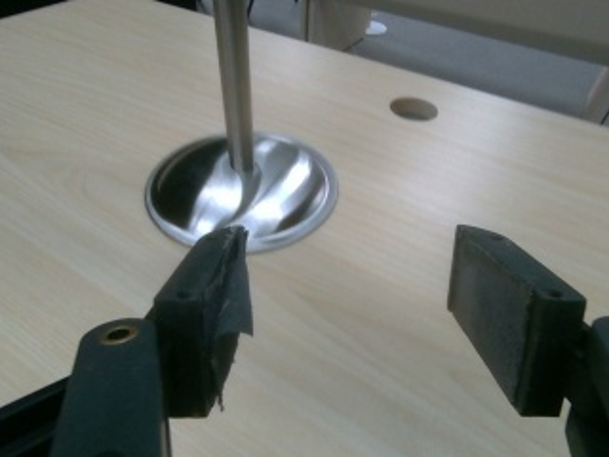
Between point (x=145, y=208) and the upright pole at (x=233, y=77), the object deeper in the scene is point (x=145, y=208).
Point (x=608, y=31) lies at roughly 118.1 cm from the camera.
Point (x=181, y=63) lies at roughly 47.2 cm from the camera.
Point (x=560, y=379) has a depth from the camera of 7.2 cm.
